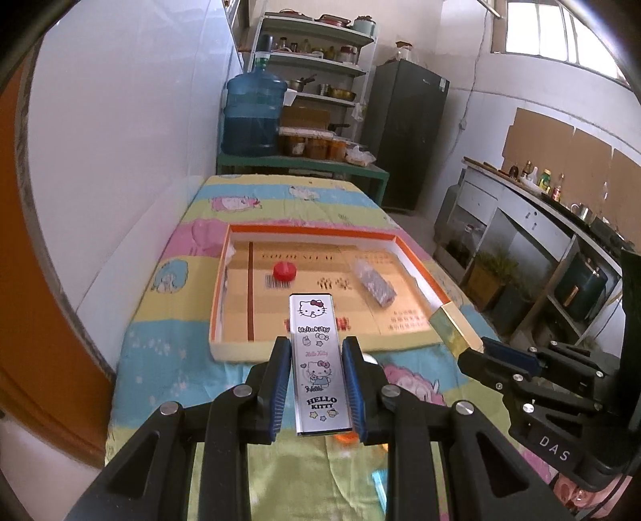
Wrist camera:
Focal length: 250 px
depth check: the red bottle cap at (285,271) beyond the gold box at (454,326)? Yes.
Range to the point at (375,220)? 575 millimeters, roughly.
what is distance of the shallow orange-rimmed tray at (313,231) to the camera The camera is 403 millimeters from the shallow orange-rimmed tray at (313,231).
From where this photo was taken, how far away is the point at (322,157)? Roughly 1070 millimeters.
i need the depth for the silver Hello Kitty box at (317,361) Approximately 119 millimeters.
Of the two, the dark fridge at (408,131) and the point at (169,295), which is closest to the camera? The point at (169,295) sits closer.
